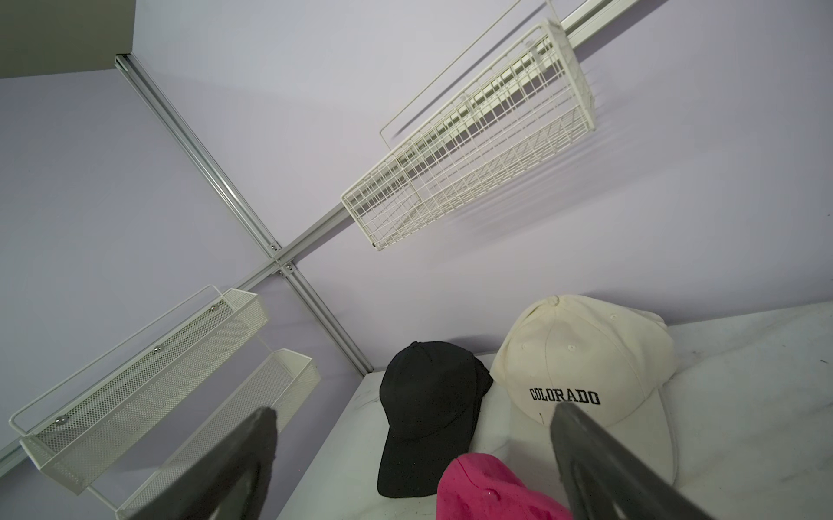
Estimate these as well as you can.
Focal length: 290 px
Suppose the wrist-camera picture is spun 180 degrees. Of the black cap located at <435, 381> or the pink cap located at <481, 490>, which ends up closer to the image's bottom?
the black cap
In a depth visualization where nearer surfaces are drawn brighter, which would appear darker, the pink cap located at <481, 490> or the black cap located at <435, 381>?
the black cap
